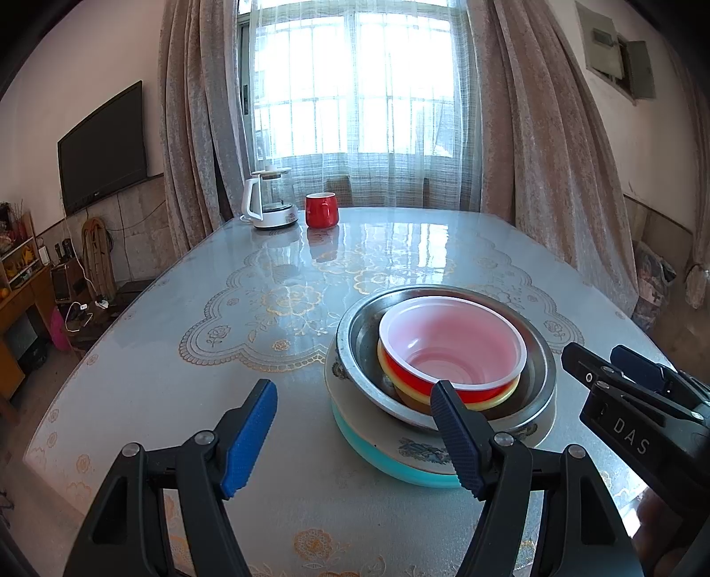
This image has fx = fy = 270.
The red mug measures 3.3 in across.
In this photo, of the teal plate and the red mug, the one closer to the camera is the teal plate.
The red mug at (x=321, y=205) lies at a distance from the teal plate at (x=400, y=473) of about 24.7 in.
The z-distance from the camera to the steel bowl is 8.4 in.
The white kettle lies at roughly 27.0 in from the camera.
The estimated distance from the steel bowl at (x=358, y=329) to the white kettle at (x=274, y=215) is 23.1 in.
